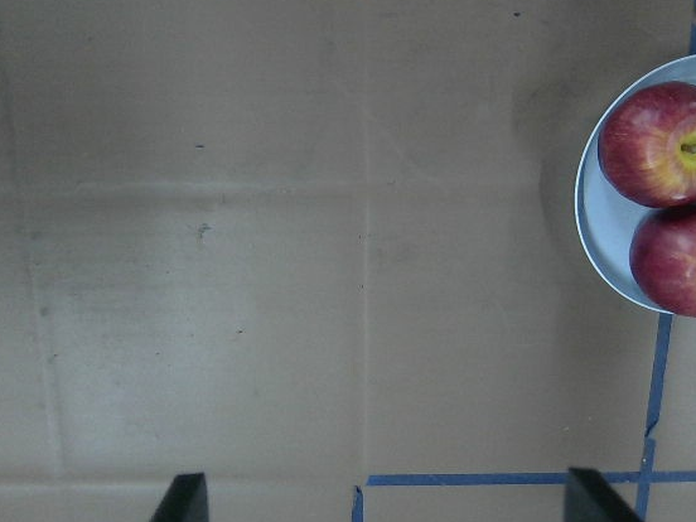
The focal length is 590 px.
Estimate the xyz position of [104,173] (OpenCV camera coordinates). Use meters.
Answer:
(-0.177, -0.064, 0.424)

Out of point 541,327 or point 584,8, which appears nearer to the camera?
point 584,8

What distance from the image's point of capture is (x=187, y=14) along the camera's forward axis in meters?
0.403

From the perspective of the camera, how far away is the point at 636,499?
19.24 inches

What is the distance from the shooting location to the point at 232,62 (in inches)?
16.16

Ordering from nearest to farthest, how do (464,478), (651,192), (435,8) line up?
(651,192) < (435,8) < (464,478)

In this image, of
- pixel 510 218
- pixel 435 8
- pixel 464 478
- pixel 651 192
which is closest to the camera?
pixel 651 192

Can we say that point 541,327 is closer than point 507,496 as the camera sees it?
Yes

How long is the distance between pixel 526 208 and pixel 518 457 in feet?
0.668

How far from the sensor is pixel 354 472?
476 millimetres

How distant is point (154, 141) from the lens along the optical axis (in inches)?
16.54

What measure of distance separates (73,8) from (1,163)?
0.122 metres

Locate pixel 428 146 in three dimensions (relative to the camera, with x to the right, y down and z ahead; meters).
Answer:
(0.058, -0.082, 0.425)

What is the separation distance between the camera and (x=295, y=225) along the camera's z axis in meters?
0.435

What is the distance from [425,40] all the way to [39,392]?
0.396 metres

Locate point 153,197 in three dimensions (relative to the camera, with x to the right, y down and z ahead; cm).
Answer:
(-14.3, -4.7, 42.8)

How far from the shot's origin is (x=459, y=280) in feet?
1.464

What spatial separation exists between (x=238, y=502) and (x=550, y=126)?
0.383m

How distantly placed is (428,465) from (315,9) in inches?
14.13

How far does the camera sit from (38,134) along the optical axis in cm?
41.7

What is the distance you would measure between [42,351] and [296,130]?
10.27 inches

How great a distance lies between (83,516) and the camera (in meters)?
0.478

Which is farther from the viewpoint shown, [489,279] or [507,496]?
[507,496]
